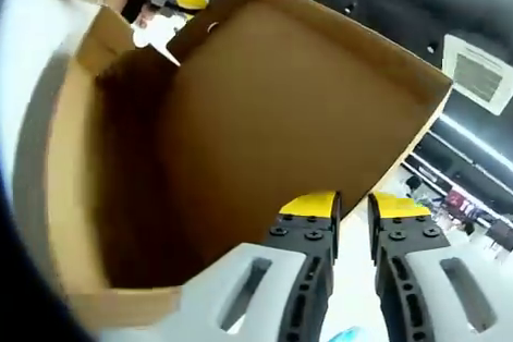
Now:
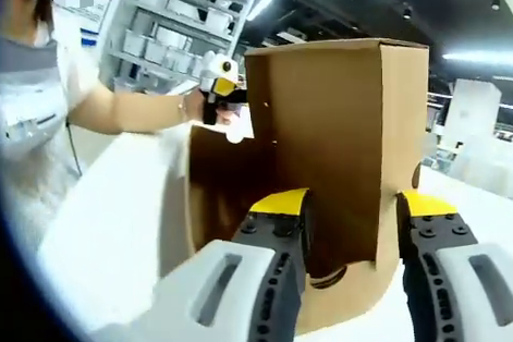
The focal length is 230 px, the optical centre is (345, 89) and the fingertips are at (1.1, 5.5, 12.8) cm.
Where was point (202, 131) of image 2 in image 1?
[111, 20]
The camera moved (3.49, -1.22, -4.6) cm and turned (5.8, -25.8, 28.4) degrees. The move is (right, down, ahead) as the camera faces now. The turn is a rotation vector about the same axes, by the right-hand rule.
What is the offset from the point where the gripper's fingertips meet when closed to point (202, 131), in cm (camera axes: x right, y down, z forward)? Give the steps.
In image 1: (111, 20)
Lens distortion: too large to triangulate
Depth by eye ≈ 27.8 cm
Right of the camera ≈ -20.5 cm
Down from the camera ≈ 5.9 cm
Offset = (right, down, depth) − fingertips = (-20.5, 5.9, 27.8) − (1.1, 5.5, 12.8) = (-21.6, 0.4, 15.0) cm
Between the fingers? no
